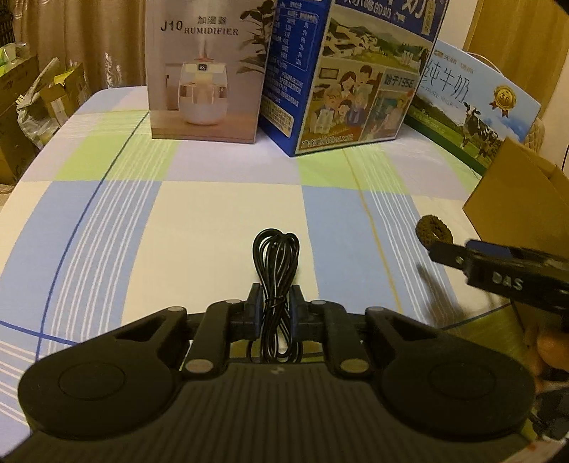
Operator: the depth at the spot at pixel (372, 335)?
(A) 8.3 centimeters (B) 15.7 centimeters
Robot: A
Operator: Camera-to-spot at pixel (239, 264) range?
(A) 43.2 centimeters (B) 92.2 centimeters (C) 9.5 centimeters (D) 20.2 centimeters
Robot: D
Operator: Find the depth of the spot at pixel (56, 235).
(A) 26.4 centimeters (B) 18.0 centimeters
Robot: B
Operator: What's the distance between the spot at pixel (56, 235) and the spot at pixel (346, 154)?
(A) 34.8 centimeters (B) 18.0 centimeters (C) 67.2 centimeters (D) 9.3 centimeters
Robot: A
Operator: Who's farther from the camera here, the spot at pixel (346, 154) or the spot at pixel (435, 213)?
(A) the spot at pixel (346, 154) (B) the spot at pixel (435, 213)
Robot: A
Operator: Would you say the spot at pixel (337, 239) or the spot at pixel (322, 113) is farther from the camera?
(A) the spot at pixel (322, 113) (B) the spot at pixel (337, 239)
Robot: A
